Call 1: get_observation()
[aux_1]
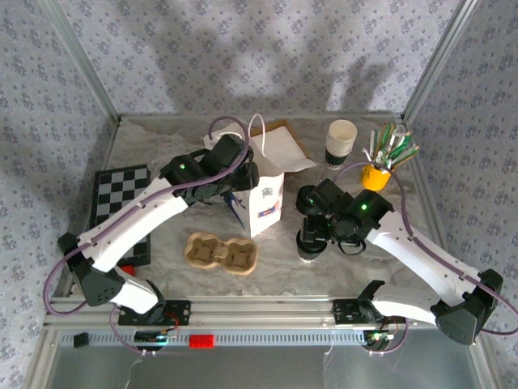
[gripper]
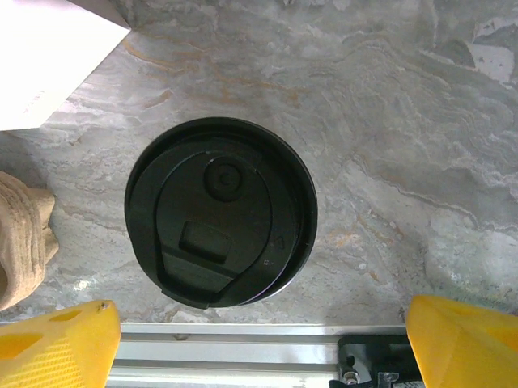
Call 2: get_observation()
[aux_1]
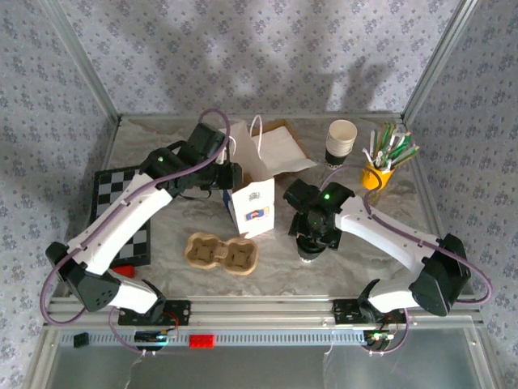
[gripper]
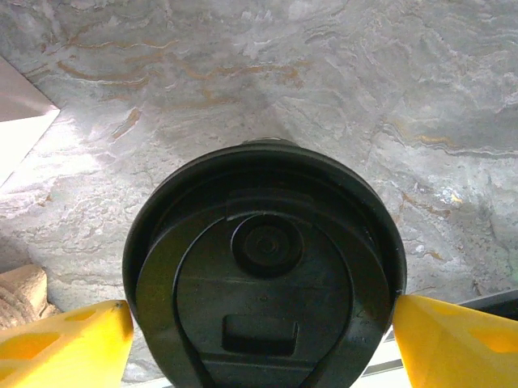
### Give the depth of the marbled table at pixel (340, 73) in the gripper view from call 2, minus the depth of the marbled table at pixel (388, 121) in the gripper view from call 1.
-0.048 metres

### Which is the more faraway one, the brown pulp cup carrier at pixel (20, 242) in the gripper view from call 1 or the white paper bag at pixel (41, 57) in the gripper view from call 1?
The brown pulp cup carrier

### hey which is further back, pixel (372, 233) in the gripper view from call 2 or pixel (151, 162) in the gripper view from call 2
Pixel (151, 162) in the gripper view from call 2

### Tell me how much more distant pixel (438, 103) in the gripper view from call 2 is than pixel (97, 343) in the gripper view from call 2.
0.108 metres

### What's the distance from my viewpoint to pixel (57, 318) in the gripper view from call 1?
0.079 metres

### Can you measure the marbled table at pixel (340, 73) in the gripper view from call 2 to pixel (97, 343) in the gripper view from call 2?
0.171 metres

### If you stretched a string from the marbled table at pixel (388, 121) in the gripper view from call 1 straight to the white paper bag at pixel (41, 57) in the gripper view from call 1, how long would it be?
0.230 metres

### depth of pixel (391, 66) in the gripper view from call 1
0.219 metres

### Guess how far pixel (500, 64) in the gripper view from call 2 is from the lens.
0.175 metres

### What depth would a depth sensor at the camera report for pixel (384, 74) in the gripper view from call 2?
0.179 metres

